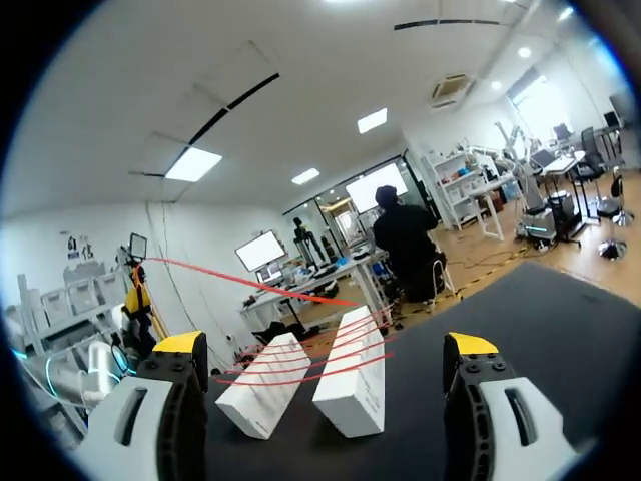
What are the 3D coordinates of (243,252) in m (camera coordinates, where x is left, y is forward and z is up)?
(1.083, 2.651, -0.088)

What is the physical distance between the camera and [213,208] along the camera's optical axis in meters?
3.653

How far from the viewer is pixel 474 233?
3.040 meters

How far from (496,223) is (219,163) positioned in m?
3.884

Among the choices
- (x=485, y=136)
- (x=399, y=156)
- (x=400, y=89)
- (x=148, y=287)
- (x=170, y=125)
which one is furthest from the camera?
(x=399, y=156)

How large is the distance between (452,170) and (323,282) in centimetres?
387.5

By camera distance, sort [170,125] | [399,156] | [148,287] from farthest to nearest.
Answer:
[399,156] > [148,287] > [170,125]

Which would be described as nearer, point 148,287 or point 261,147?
point 148,287

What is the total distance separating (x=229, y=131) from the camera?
2.014 metres

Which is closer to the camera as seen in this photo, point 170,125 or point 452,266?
point 170,125

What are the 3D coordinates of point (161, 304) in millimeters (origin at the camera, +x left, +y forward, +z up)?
(1937, 1868, -693)

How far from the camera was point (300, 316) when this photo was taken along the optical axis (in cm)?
374.8

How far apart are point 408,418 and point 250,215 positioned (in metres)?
5.155

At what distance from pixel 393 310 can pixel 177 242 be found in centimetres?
302.8

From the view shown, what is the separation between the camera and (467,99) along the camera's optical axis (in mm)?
3015

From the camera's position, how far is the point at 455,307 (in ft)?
1.418

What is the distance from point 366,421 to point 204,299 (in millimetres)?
3005

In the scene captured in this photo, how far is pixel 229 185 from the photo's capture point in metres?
3.396

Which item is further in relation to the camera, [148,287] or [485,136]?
[485,136]

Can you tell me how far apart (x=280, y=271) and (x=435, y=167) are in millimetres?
3745

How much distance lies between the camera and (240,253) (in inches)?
104.63

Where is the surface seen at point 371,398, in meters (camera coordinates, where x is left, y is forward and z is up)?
(-0.065, 0.242, -0.221)

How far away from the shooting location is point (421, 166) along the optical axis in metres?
4.279
